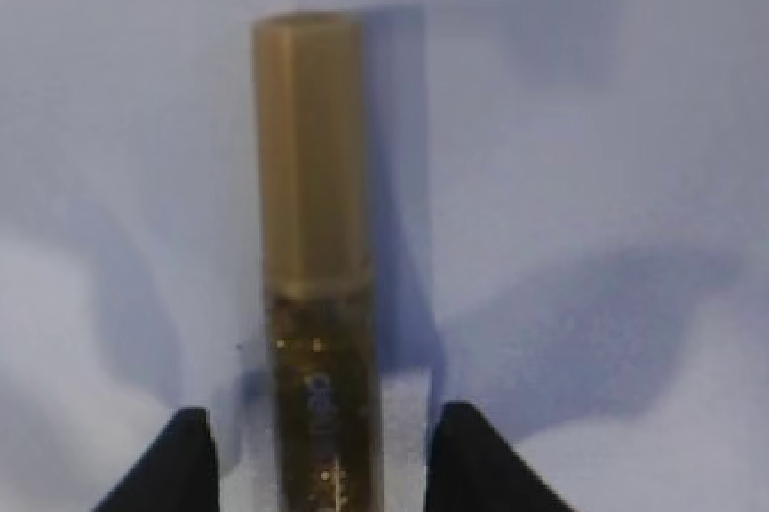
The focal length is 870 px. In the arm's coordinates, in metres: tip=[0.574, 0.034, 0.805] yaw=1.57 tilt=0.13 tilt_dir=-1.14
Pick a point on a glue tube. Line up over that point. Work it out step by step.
Glue tube: at (318, 390)
Going straight down, the gripper lands at: (316, 431)
Offset right in the picture ≈ 0.001 m
Offset up in the picture ≈ 0.013 m
Picture right, in the arm's axes = (cos(yaw), sin(yaw)) = (cos(1.57), sin(1.57)) = (0.001, 1.000)
Picture up, in the arm's axes = (-sin(yaw), cos(yaw)) = (-1.000, 0.001)
Move = offset right * picture right + offset up * picture up = 0.001 * (0.001, 1.000) + 0.013 * (-1.000, 0.001) = (-0.013, 0.001) m
Goal = tip + move = (0.574, 0.034) + (-0.013, 0.001) = (0.561, 0.035) m
Distance to move = sqrt((-0.013)^2 + 0.001^2) = 0.013 m
Lined up already (within 0.02 m)? 0.013 < 0.02, so yes
